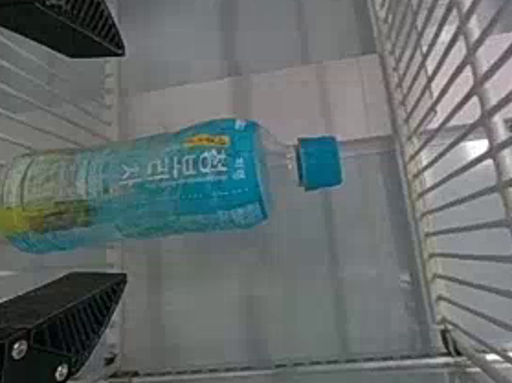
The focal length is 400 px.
(1) An arm moving in from the image's left side grabs the first object it reaches horizontally. Which is it, the bottle at pixel (175,184) or the ribbed blue cap at pixel (318,158)?
Solution: the bottle
(2) False or true: the ribbed blue cap at pixel (318,158) is not larger than the bottle at pixel (175,184) in real life?
Solution: true
(3) Assuming x increases rightward, does the bottle at pixel (175,184) have a smaller x-coordinate than the image's centre pixel?
Solution: yes
(4) Which would be easier to squeeze onto a nearly full shelf, the ribbed blue cap at pixel (318,158) or the bottle at pixel (175,184)?
Solution: the ribbed blue cap
